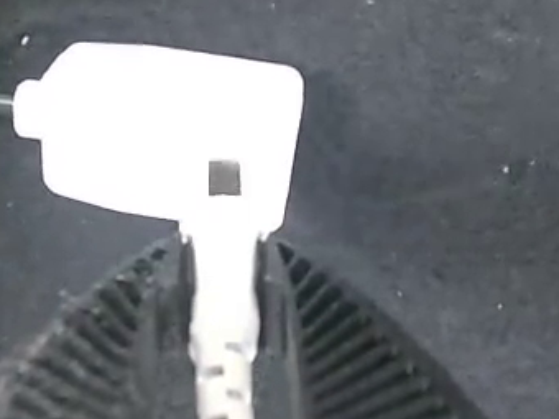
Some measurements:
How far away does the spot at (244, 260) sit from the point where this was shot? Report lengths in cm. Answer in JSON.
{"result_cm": 12.8}
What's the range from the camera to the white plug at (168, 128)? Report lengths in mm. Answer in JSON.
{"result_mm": 139}
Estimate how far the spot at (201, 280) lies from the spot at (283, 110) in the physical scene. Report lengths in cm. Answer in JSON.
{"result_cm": 3.6}
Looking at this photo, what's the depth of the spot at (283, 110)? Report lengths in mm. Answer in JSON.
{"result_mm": 139}
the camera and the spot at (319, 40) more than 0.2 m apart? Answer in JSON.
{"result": false}
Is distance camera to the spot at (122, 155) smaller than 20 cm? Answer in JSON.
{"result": true}
